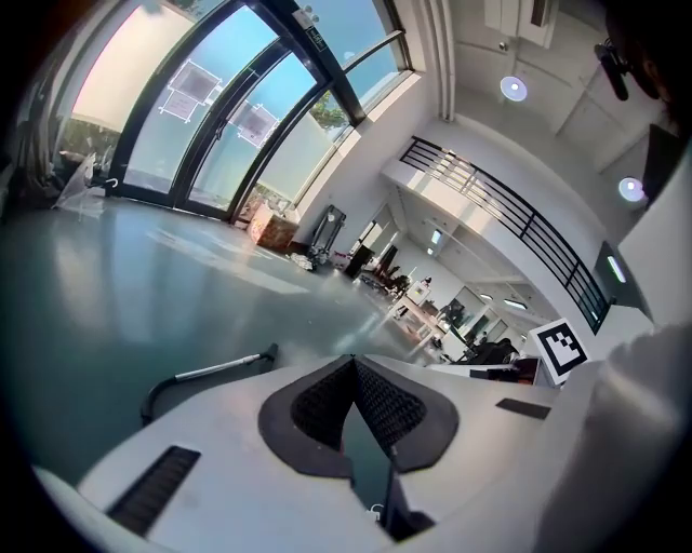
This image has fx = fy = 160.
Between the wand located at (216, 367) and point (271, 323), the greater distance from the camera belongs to point (271, 323).
